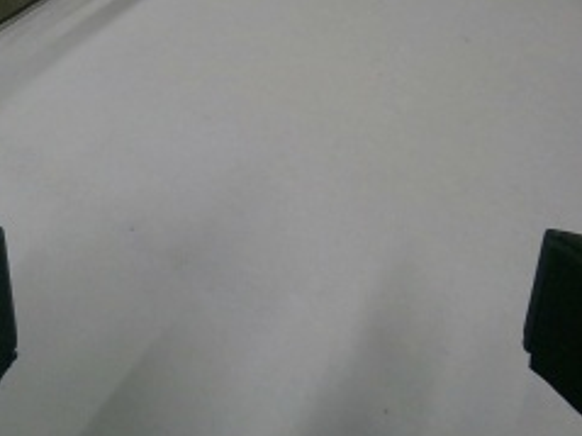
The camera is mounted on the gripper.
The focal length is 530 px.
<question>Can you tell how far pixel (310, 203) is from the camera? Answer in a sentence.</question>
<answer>Pixel (310, 203) lies at roughly 16.3 centimetres from the camera.</answer>
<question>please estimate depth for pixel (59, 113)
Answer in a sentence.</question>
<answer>Pixel (59, 113) appears at a camera distance of 16.7 centimetres.</answer>
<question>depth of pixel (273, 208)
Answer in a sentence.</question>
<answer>The range from the camera to pixel (273, 208) is 15.9 centimetres.</answer>
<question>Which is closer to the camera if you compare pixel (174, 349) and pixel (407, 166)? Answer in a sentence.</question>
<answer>Between pixel (174, 349) and pixel (407, 166), the lens is nearest to pixel (174, 349).</answer>
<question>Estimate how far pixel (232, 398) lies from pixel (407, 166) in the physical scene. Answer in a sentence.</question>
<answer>The segment joining pixel (407, 166) and pixel (232, 398) has a length of 9.7 centimetres.</answer>
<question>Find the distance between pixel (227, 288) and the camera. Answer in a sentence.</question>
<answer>In this image, the depth of pixel (227, 288) is roughly 14.0 centimetres.</answer>
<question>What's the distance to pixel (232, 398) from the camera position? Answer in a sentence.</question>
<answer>Pixel (232, 398) has a depth from the camera of 12.3 centimetres.</answer>
